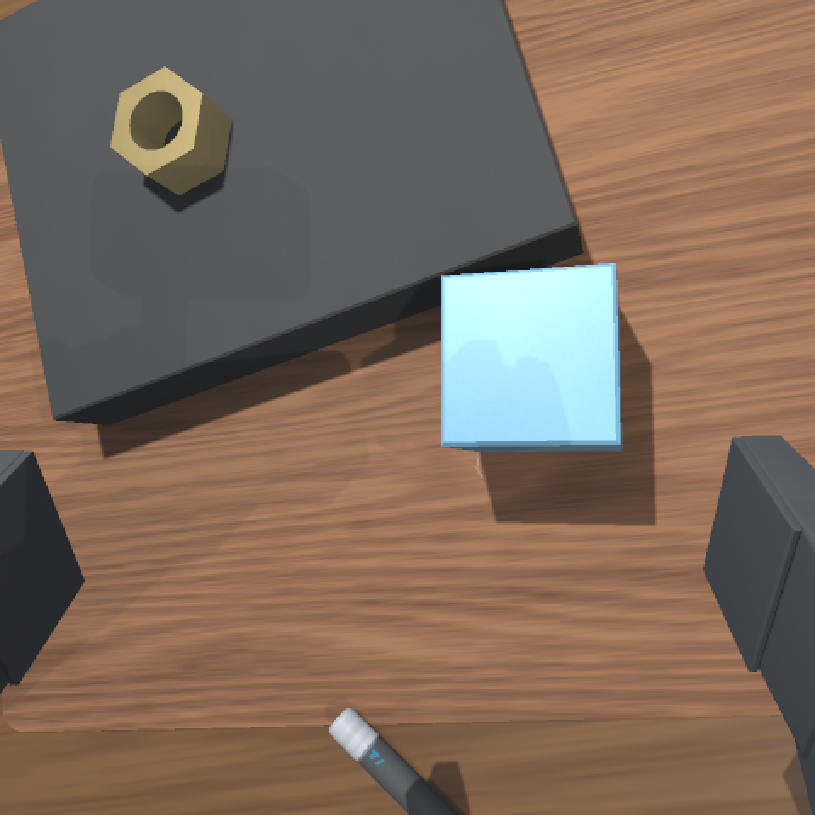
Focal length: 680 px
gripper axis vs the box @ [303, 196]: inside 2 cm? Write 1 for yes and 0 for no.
0
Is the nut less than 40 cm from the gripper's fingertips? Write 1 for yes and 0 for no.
1
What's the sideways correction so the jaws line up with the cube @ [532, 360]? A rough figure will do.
Right: 3 cm
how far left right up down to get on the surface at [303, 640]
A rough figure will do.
Left: 4 cm, then down: 13 cm
